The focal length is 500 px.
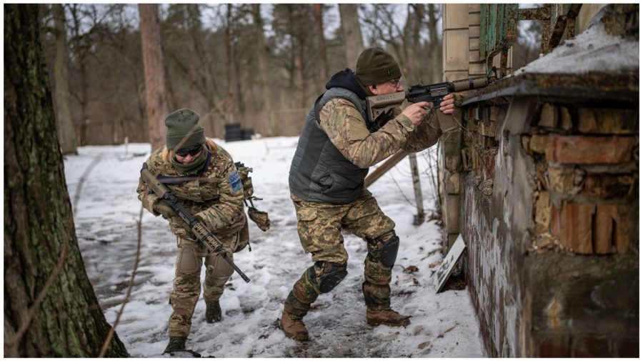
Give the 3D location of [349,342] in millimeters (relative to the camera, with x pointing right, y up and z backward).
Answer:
(184, -1082, -3359)

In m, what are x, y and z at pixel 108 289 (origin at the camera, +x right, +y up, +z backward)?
(-1.96, -1.00, -4.61)

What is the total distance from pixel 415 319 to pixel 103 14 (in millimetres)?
19070

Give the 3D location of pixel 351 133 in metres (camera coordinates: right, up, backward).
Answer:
(0.18, 0.28, -2.99)

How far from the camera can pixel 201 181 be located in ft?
11.4

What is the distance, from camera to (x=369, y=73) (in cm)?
322

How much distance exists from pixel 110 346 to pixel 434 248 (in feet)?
10.8

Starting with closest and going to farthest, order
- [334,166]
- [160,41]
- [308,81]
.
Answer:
[334,166] < [160,41] < [308,81]

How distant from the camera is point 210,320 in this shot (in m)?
3.84

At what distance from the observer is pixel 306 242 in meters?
3.38

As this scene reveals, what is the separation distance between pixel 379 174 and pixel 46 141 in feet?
12.1

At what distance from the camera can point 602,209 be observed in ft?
5.95

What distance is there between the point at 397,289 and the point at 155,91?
396 inches

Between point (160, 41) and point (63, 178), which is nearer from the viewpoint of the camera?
point (63, 178)

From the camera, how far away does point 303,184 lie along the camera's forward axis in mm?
3373

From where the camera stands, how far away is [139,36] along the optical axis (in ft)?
76.7

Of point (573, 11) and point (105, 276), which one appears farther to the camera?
point (105, 276)

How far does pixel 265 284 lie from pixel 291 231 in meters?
1.68

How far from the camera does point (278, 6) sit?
78.9ft

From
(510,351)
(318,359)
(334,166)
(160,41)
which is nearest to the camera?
(510,351)

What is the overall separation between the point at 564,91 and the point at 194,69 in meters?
25.6

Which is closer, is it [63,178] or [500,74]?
[63,178]

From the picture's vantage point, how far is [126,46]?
2239 centimetres
